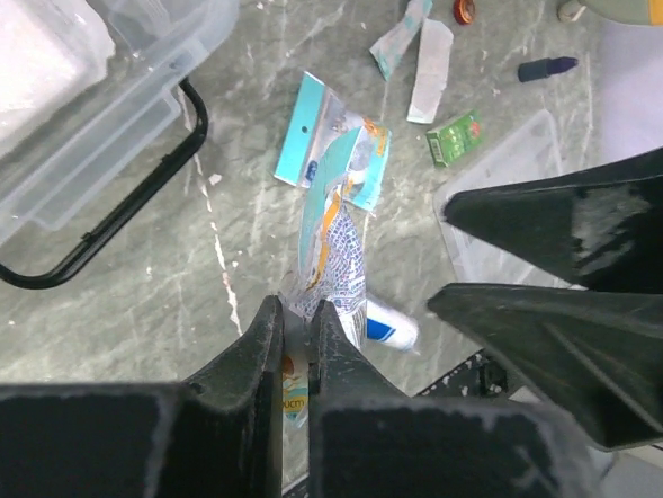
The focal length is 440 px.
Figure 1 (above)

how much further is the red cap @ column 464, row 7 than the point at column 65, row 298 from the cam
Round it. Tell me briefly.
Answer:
Something like 0.17 metres.
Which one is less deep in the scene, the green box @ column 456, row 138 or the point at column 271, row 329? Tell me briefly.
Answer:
That's the point at column 271, row 329.
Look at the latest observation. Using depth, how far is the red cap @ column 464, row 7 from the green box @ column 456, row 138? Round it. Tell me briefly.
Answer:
Approximately 0.13 metres.
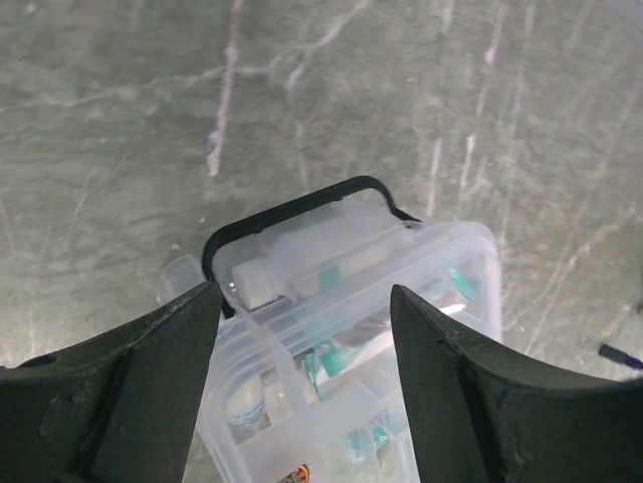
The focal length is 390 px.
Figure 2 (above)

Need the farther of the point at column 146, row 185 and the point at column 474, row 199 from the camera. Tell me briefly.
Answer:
It would be the point at column 474, row 199.
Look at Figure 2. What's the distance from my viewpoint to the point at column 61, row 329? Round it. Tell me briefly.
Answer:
0.22 metres, roughly.
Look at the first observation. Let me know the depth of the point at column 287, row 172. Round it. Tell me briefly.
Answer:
Estimated at 0.32 metres.
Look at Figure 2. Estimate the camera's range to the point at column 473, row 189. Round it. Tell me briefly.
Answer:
Approximately 0.37 metres.
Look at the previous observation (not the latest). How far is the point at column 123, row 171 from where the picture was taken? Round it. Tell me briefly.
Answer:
The camera is 0.26 metres from the point at column 123, row 171.
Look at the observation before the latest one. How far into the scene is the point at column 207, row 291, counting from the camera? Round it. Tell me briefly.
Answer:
0.30 metres.
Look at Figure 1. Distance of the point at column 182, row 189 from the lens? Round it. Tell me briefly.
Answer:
It's roughly 0.28 metres from the lens.
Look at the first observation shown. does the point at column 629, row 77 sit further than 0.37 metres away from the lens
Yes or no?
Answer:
Yes
